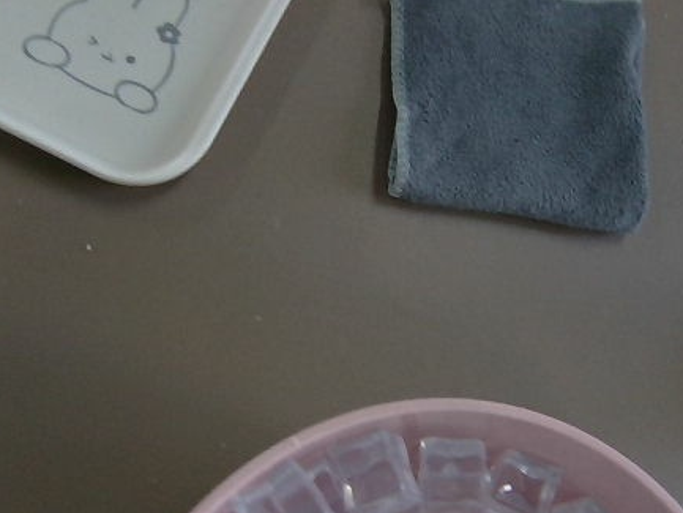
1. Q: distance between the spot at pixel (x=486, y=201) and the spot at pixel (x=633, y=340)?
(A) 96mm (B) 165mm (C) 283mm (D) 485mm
A
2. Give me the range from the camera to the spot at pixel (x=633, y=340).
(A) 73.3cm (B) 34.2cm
B
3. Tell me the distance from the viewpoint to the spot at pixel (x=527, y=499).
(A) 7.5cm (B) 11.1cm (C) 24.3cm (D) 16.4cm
C
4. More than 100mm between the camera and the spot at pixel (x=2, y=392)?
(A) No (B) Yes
B
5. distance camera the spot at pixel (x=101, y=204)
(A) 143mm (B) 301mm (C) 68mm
B
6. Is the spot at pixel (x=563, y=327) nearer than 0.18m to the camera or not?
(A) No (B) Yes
A
